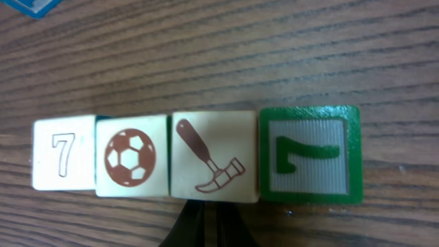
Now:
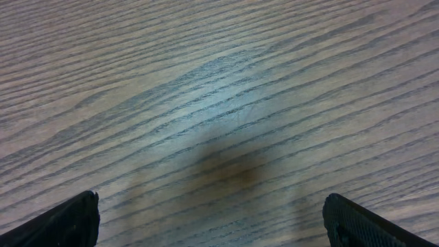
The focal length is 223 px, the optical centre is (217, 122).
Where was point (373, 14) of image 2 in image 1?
out of view
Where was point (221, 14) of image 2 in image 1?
out of view
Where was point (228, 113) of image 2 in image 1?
out of view
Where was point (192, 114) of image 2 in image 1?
out of view
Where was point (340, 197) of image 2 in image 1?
on the gripper
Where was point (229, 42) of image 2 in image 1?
out of view
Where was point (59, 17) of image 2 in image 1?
out of view
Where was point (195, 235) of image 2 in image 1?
out of view
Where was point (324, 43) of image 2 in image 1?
out of view
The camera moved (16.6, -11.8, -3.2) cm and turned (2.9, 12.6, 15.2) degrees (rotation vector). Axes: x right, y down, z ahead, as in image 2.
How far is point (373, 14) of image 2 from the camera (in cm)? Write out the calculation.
Same point in image 1: out of view, so can't triangulate
Depth ≈ 14.9 cm
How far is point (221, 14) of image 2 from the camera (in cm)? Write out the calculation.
Same point in image 1: out of view, so can't triangulate
Depth ≈ 15.2 cm
